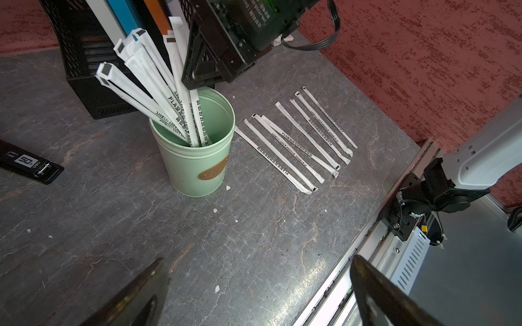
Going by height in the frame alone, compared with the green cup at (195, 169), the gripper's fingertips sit lower.
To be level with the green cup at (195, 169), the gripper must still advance 0.158 metres.
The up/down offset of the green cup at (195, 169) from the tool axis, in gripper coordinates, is 0.034 metres down.
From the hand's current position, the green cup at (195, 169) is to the left.
